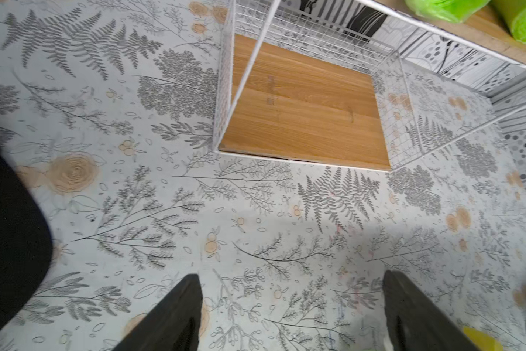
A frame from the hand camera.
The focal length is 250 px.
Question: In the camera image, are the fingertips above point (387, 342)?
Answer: yes

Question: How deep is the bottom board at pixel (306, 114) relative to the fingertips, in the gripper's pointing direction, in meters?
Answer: 0.306

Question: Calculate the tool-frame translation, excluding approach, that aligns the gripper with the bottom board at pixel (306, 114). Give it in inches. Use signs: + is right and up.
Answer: 1.0, -2.1

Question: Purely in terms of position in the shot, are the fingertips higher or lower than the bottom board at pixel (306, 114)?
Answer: lower

